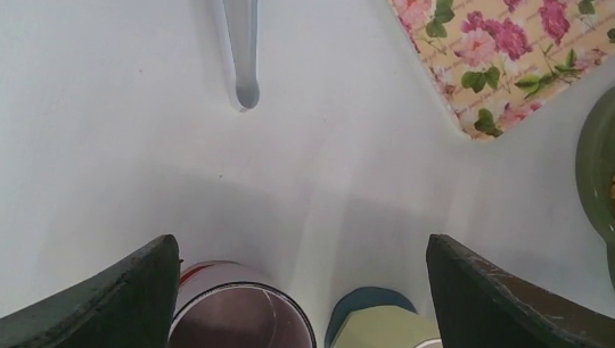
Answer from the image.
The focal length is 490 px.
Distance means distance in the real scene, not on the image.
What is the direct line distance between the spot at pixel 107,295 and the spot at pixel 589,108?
17.8 in
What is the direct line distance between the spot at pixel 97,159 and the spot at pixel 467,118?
11.1 in
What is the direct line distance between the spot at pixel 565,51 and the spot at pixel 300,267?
11.6 in
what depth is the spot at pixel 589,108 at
17.1 in
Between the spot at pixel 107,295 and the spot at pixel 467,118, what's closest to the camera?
the spot at pixel 107,295
